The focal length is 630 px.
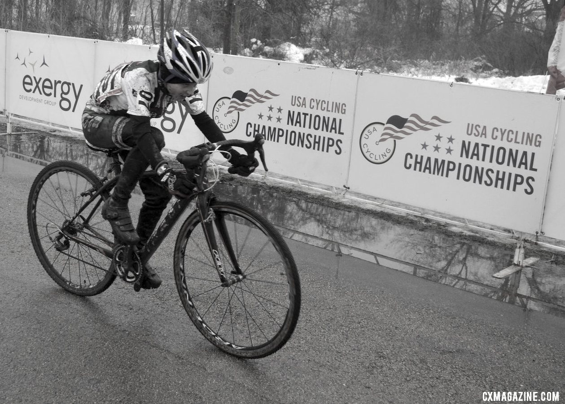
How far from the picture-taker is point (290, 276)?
3424 mm

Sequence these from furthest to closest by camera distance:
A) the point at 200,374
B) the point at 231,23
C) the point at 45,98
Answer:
the point at 231,23 > the point at 45,98 > the point at 200,374

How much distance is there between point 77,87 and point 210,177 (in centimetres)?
355

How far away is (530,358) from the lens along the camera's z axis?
423 centimetres

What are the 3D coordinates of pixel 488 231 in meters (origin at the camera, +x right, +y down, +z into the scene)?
(2.42, 0.35, 7.45)

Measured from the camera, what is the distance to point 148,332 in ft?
13.7

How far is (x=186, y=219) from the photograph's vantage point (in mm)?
3895

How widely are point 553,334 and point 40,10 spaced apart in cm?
2881

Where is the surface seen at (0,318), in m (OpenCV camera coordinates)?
(-1.89, 0.78, 4.24)

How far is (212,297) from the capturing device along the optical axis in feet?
13.6

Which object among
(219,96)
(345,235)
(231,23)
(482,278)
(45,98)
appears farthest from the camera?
(231,23)

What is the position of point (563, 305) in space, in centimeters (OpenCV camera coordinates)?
(237, 87, 534)

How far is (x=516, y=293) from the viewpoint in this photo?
5.57m

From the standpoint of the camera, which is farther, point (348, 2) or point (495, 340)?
point (348, 2)

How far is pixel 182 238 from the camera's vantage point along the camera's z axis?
3.89m

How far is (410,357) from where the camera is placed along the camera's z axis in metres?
4.09

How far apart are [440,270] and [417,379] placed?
2396 mm

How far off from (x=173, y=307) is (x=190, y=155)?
61.6 inches

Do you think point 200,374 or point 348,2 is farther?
point 348,2

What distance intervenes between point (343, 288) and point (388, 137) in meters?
3.08

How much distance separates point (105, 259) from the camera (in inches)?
177

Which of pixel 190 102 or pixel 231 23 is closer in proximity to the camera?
pixel 190 102

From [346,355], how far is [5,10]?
29.1 metres
